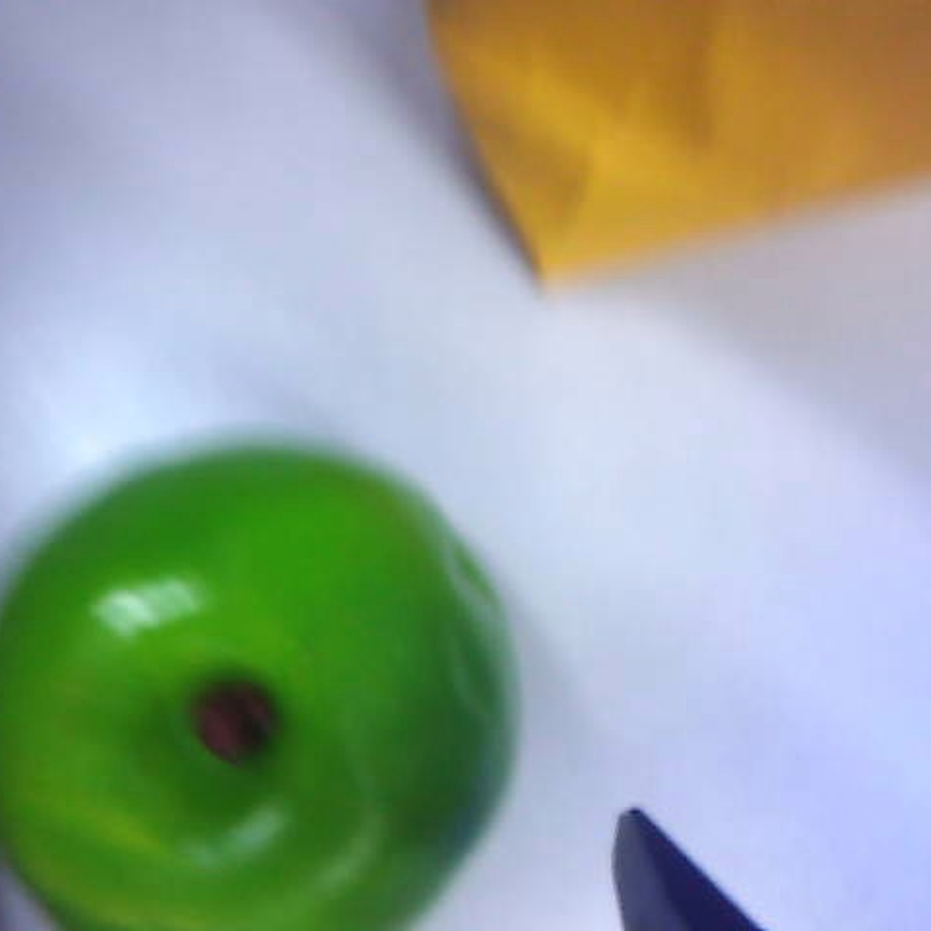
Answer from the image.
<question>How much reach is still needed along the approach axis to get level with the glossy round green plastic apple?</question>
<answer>9 millimeters</answer>
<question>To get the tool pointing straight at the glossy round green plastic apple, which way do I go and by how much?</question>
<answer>left: 3 millimeters, then up: 10 millimeters</answer>
